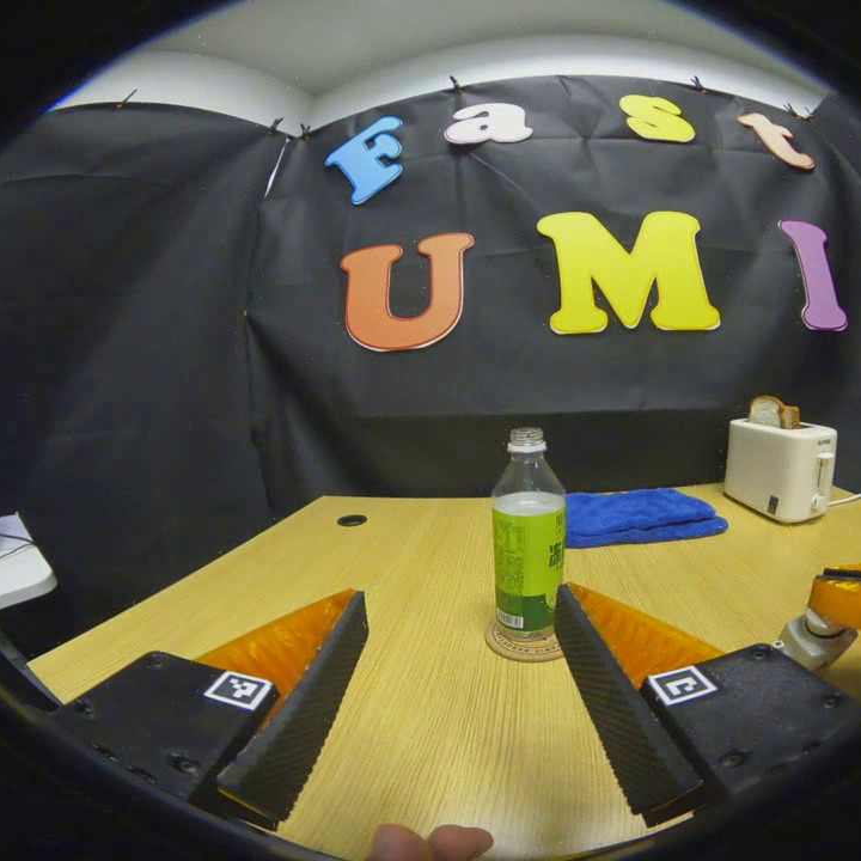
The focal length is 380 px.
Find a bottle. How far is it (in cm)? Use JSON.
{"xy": [529, 492], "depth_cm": 26.3}
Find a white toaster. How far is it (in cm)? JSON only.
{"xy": [777, 480], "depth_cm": 41.9}
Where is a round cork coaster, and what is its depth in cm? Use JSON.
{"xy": [538, 649], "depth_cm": 26.4}
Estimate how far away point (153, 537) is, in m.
0.58
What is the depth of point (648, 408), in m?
0.65
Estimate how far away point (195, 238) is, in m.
0.65
